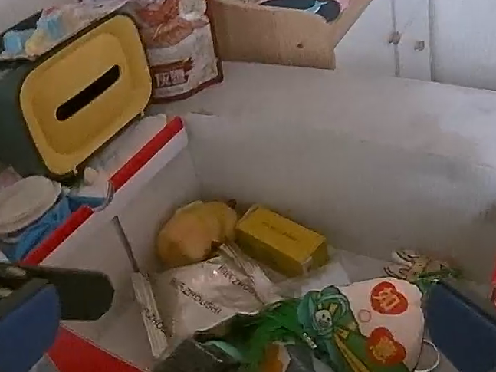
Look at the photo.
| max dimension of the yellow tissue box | 7.8 centimetres |
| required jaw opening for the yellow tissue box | 4.0 centimetres |
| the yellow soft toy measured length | 7.0 centimetres |
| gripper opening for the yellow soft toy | 4.5 centimetres |
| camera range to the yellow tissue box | 44.1 centimetres |
